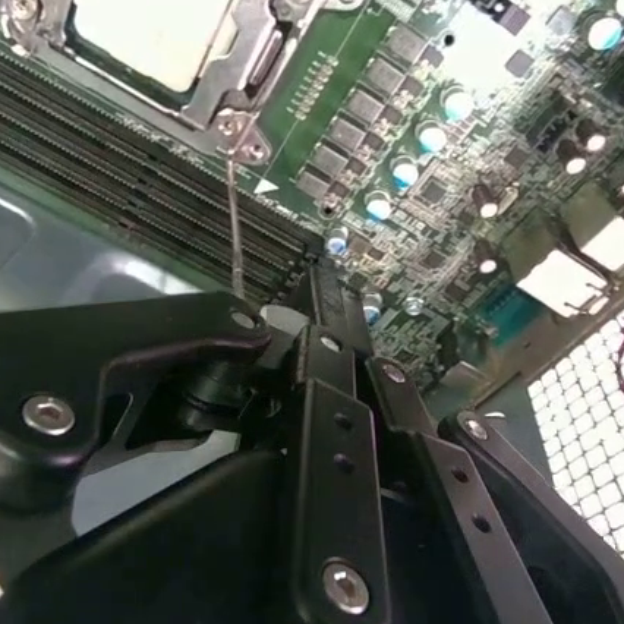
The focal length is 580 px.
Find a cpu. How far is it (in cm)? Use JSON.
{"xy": [144, 24], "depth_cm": 17.1}
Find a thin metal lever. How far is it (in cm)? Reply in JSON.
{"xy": [236, 224], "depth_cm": 21.3}
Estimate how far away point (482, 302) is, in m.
0.227
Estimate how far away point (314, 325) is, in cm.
12.3
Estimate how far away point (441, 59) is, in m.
0.174
